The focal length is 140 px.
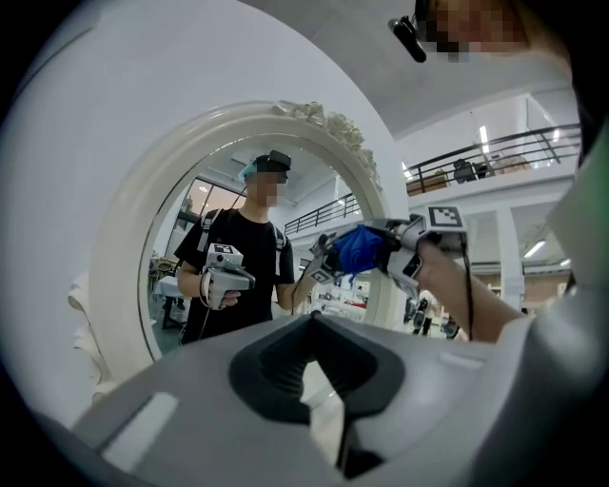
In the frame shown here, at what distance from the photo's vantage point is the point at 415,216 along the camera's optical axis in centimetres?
21.0

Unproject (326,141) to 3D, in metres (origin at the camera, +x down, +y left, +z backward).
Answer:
(-0.210, -0.041, -0.254)

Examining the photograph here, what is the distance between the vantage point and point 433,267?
0.17 meters

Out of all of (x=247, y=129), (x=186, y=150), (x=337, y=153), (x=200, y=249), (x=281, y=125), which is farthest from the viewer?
(x=200, y=249)

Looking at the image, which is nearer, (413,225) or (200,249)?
(413,225)

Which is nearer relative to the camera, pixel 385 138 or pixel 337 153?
pixel 337 153

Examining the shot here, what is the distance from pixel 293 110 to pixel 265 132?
66 mm

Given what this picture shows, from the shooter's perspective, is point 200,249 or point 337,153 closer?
point 337,153

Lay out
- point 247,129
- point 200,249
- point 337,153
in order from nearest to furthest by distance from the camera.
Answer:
point 247,129
point 337,153
point 200,249

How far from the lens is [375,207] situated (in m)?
0.34

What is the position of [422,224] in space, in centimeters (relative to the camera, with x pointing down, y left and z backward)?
(-3.0, -18.2, -19.0)

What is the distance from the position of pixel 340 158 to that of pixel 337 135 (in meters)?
0.05

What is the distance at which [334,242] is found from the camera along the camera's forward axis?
326 mm

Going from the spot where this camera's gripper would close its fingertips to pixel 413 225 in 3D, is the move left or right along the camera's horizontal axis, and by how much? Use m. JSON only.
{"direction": "right", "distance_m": 0.164}

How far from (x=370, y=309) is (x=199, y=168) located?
1.511ft

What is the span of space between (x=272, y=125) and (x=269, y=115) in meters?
0.02

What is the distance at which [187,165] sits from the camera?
0.13 m

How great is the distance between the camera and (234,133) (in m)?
0.15

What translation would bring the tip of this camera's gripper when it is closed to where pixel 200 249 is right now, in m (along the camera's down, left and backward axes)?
(-0.031, 0.436, -0.390)

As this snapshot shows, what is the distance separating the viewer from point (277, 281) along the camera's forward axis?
63.8cm

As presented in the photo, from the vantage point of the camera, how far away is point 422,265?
0.586 ft

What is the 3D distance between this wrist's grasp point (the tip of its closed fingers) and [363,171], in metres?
0.32

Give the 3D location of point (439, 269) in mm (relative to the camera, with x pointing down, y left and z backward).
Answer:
(37, -190, -161)

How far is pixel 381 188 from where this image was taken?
31.7 cm

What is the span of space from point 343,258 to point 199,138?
30.5 centimetres

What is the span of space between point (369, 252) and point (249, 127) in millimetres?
293
